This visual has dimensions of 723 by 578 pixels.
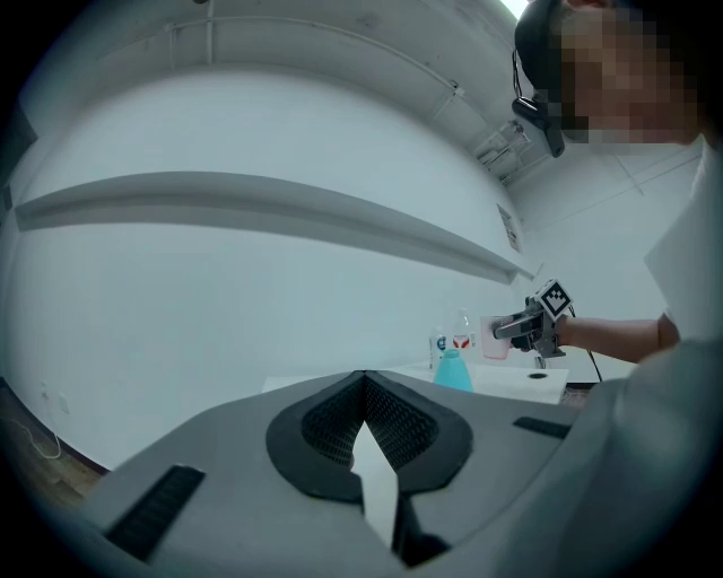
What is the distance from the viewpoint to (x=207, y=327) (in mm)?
472

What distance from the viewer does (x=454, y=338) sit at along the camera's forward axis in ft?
1.573

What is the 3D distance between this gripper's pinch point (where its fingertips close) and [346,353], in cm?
60.7

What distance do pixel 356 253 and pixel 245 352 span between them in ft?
2.037

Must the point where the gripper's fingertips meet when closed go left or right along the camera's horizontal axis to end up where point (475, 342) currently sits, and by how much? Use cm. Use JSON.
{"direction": "right", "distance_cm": 32.8}

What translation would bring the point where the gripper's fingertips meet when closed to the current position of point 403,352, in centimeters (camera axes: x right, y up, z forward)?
(18.6, -25.8, 67.5)

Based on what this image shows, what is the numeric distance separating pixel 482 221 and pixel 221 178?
1.667 metres

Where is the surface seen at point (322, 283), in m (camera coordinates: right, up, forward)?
(-0.173, 0.021, 0.696)

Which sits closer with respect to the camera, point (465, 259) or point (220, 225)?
point (220, 225)

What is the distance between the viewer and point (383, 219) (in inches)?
32.31

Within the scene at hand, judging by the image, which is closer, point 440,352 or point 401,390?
point 401,390

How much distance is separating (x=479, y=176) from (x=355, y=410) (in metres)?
2.256

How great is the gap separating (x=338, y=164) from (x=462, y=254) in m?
1.032

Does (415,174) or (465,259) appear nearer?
(415,174)

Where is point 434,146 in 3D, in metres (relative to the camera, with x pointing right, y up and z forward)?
(0.609, 1.239, 1.153)

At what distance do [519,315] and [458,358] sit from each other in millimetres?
237

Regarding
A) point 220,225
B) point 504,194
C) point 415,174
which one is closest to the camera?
point 220,225

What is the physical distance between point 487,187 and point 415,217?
1.466 meters

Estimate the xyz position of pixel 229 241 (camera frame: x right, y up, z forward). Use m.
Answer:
(-0.540, 0.193, 0.568)

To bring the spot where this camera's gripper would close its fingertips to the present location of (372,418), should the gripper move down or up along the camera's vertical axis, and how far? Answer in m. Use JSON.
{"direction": "down", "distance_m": 0.030}

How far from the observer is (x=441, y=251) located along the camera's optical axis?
106.4cm

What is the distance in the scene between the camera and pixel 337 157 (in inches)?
27.20

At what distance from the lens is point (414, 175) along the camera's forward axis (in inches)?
35.41

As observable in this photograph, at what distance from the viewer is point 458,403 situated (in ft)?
0.207

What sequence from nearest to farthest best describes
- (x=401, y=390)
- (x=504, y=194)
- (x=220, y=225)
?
(x=401, y=390), (x=220, y=225), (x=504, y=194)

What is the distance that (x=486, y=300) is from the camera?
119.8cm

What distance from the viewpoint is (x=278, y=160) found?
56.2 cm
